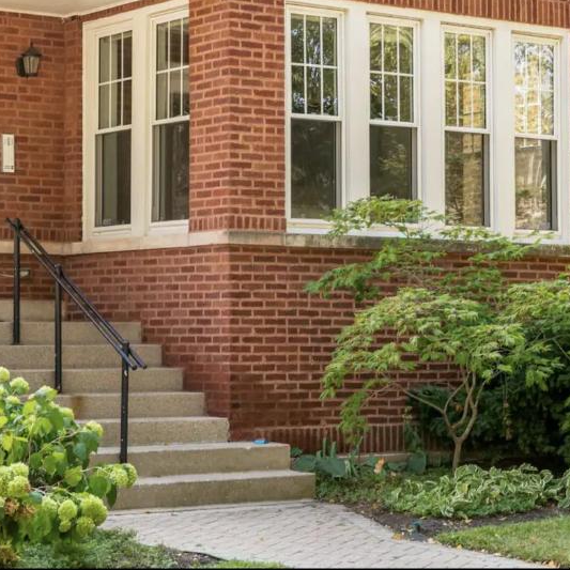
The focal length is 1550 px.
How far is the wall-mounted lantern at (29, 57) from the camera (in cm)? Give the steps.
Endpoints: (31, 41), (31, 77)
Real span ≈ 33.2 cm
Span in the image = 77 - 41 = 36 px
Depth = focal length × real span / span in the image = 1550 × 33.2 / 36 = 1429.4 cm
